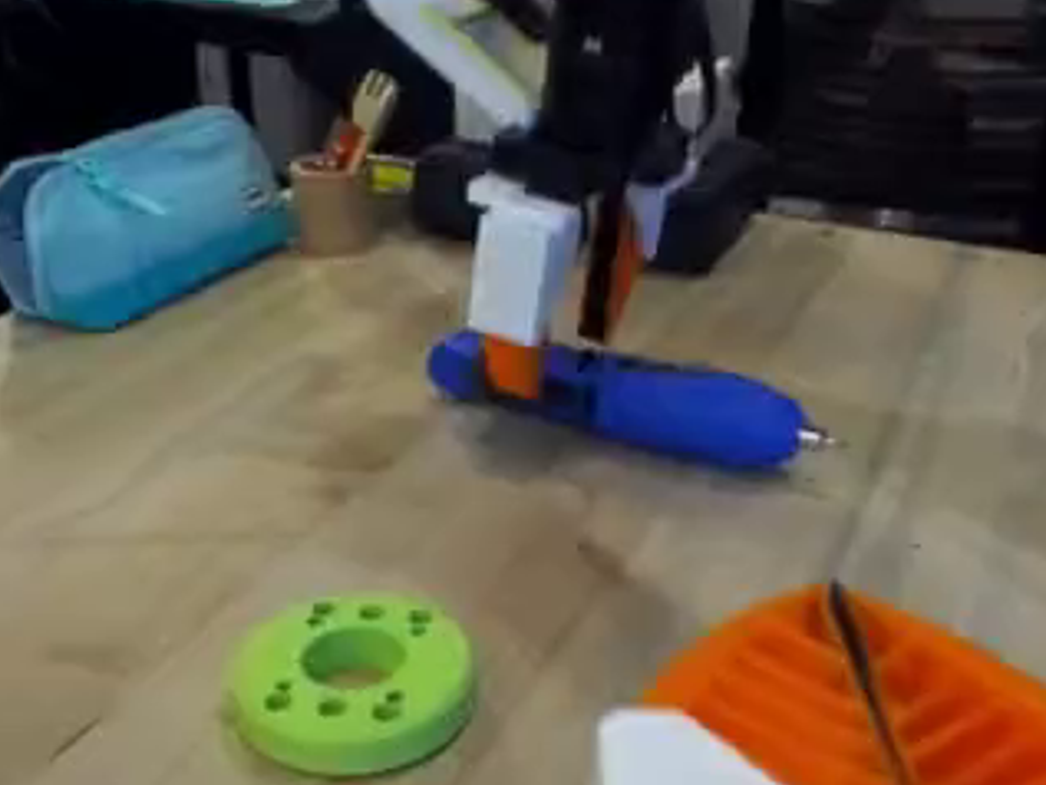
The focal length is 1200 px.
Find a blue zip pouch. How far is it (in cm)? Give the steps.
Position in the image: (130, 216)
Endpoints: (100, 138), (165, 301)
Span in pixels = √((165 − 100)² + (301 − 138)²) = 175 px
True span ≈ 10.7 cm
Depth = focal length × true span ÷ span in pixels = 1200 × 10.7 ÷ 175 = 73.4 cm
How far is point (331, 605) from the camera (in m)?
0.477
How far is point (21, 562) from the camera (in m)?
0.534
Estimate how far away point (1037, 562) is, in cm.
55.7
